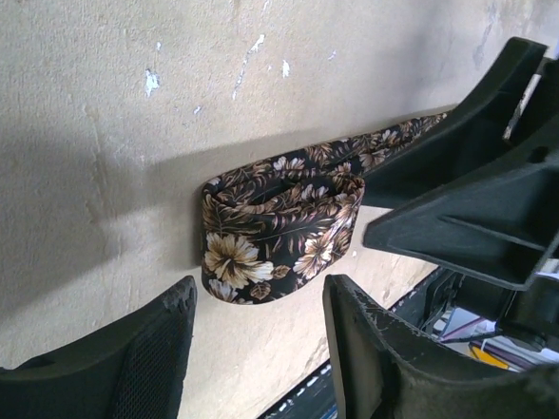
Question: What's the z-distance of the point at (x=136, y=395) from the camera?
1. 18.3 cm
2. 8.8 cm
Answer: 2. 8.8 cm

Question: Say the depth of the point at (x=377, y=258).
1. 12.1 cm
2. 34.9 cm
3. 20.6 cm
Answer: 2. 34.9 cm

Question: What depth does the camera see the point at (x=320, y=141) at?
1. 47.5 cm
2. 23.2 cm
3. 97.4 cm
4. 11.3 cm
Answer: 2. 23.2 cm

